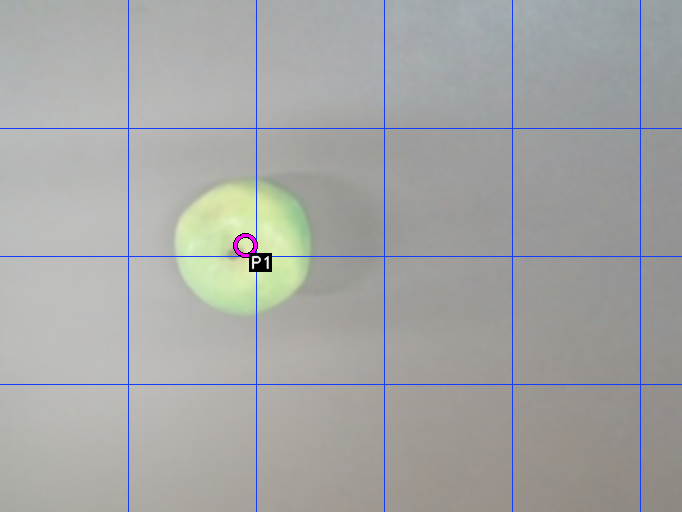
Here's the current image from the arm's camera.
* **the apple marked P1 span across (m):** 0.08
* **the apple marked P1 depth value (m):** 0.41
